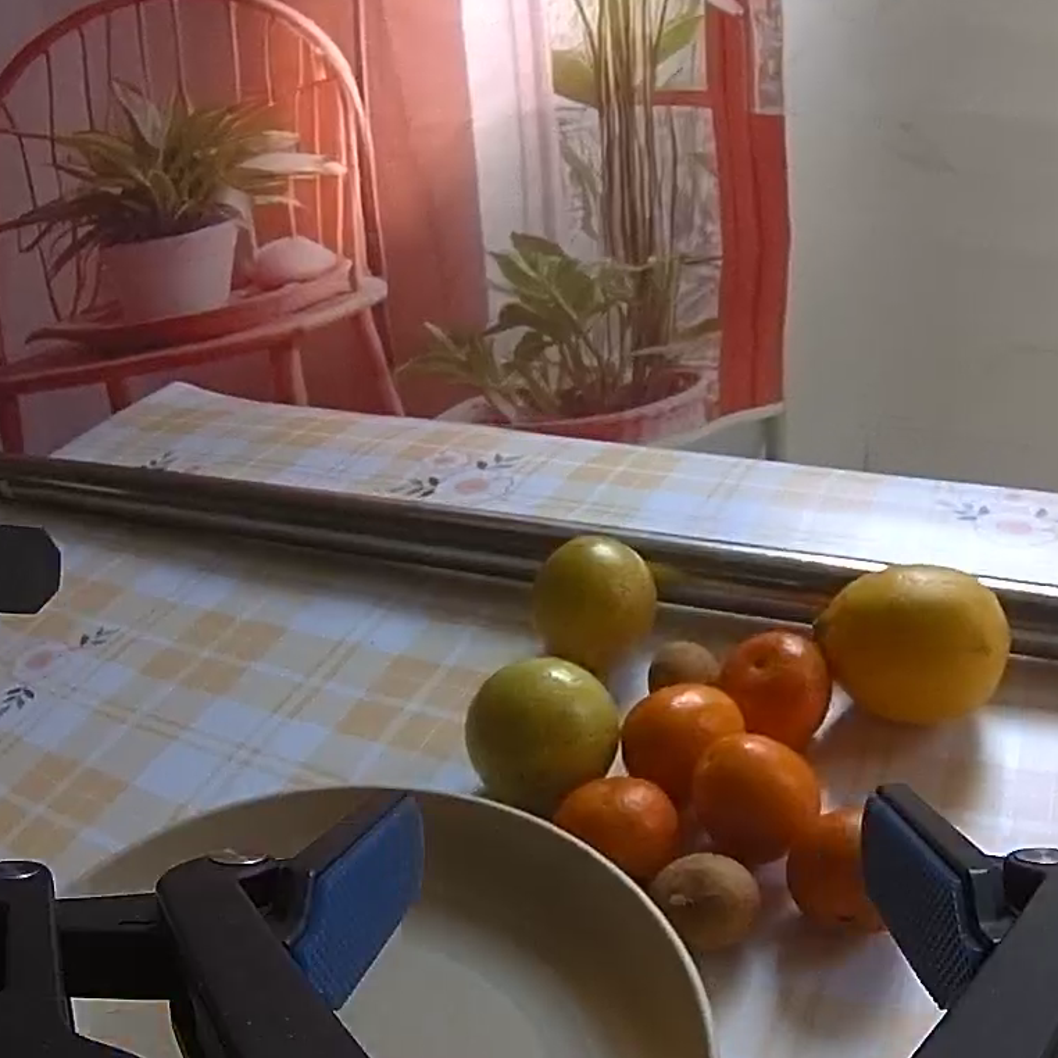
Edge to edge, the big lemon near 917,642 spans 61mm.
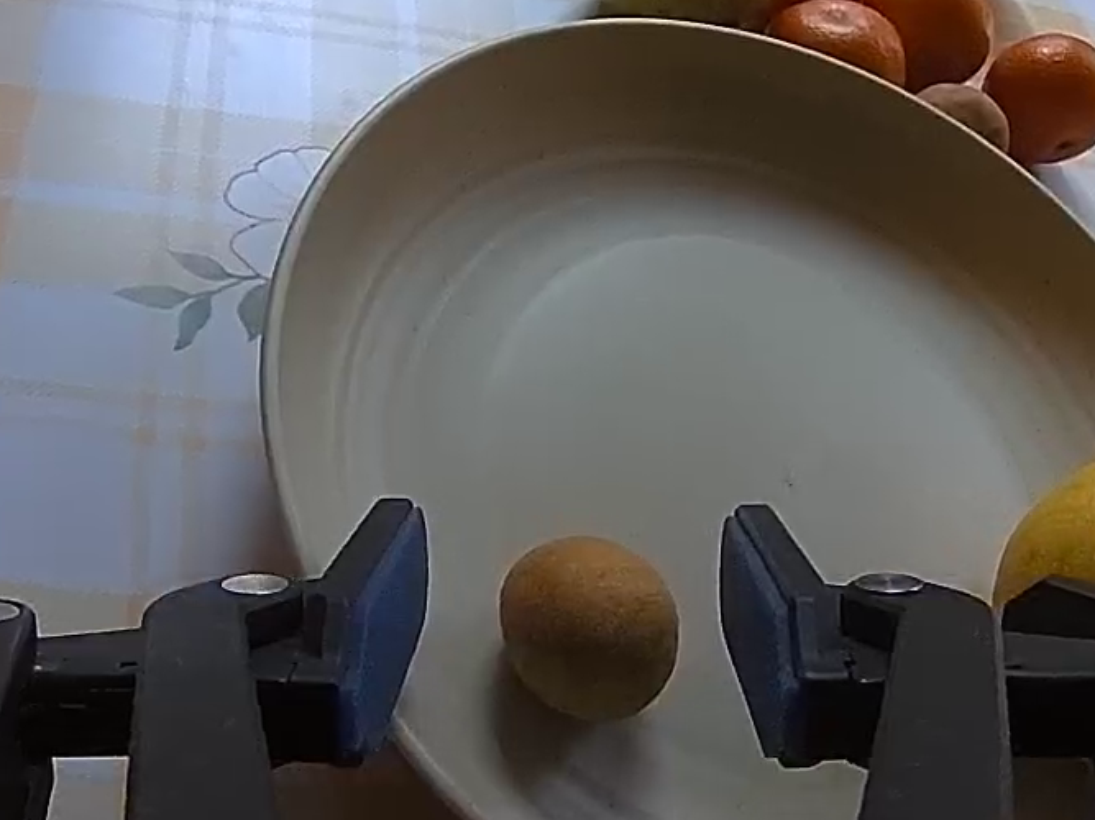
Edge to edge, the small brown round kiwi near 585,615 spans 24mm.
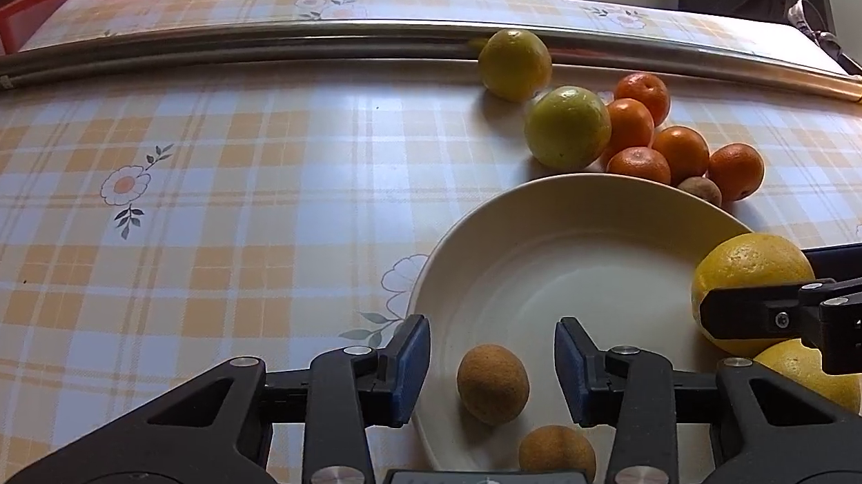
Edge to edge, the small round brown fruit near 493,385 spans 24mm.
